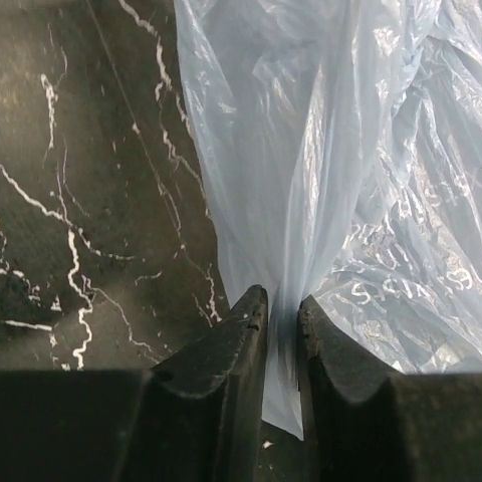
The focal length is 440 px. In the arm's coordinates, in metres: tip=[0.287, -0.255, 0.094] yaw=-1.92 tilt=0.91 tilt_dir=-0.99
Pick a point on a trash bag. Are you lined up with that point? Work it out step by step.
Trash bag: at (405, 130)
Spot straight below the gripper: (179, 254)
Offset right in the image: about 0.077 m
Offset up in the image: about 0.060 m
Image right, in the arm's axes = (cos(yaw), sin(yaw)) = (cos(-1.92), sin(-1.92)) = (-0.342, -0.940)
Image up, in the arm's axes = (-sin(yaw), cos(yaw)) = (0.940, -0.342)
Move = offset right * image right + offset up * image up = 0.077 * (-0.342, -0.940) + 0.060 * (0.940, -0.342) = (0.030, -0.093) m
Target = tip + move = (0.287, -0.255) + (0.030, -0.093) = (0.317, -0.348) m
Length of the move = sqrt(0.030^2 + (-0.093)^2) = 0.098 m
Lined up (within 0.02 m)? 0.098 >= 0.02, so no
